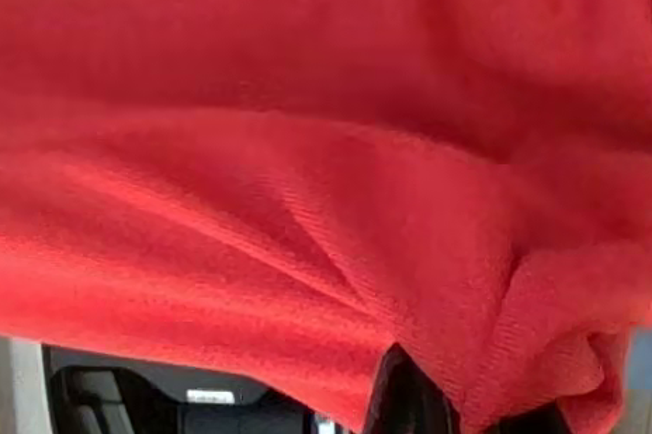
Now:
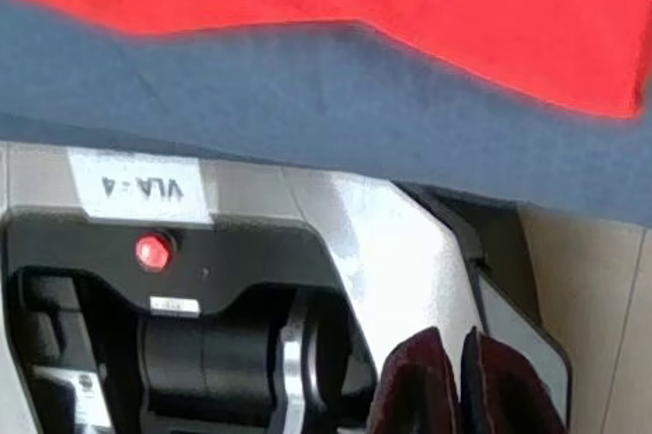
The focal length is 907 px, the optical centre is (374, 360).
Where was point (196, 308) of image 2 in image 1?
[231, 399]
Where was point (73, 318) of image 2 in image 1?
[115, 409]
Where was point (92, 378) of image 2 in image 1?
out of view
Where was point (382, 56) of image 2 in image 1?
hidden
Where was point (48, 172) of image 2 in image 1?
hidden
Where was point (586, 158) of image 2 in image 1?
hidden
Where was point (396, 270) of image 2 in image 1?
hidden
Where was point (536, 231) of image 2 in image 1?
hidden
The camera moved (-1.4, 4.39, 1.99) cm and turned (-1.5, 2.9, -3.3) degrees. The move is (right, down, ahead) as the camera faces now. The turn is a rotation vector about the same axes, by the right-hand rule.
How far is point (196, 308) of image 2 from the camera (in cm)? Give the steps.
In image 1: (231, 399)
Lens distortion: small
Corrected for the turn = (231, 399) rotated by (1.5, -2.9, 3.3) degrees = (182, 366)
Shift in y = 366 − 308 = 58 px
Pixels from centre = 366 − 360 = 6 px
Depth = (focal length × move down − pixels from centre × move ahead) ÷ shift = (907 × 4.39 − 6 × 1.99) ÷ 58 = (3981.73 − 11.94) ÷ 58 = 3969.79 ÷ 58 = 68.4 cm
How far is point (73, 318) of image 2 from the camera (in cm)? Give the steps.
In image 1: (115, 409)
Lens distortion: small
Corrected for the turn = (115, 409) rotated by (1.5, -2.9, 3.3) degrees = (63, 369)
Shift in y = 369 − 318 = 51 px
Pixels from centre = 369 − 360 = 9 px
Depth = (focal length × move down − pixels from centre × move ahead) ÷ shift = (907 × 4.39 − 9 × 1.99) ÷ 51 = (3981.73 − 17.91) ÷ 51 = 3963.82 ÷ 51 = 77.7 cm
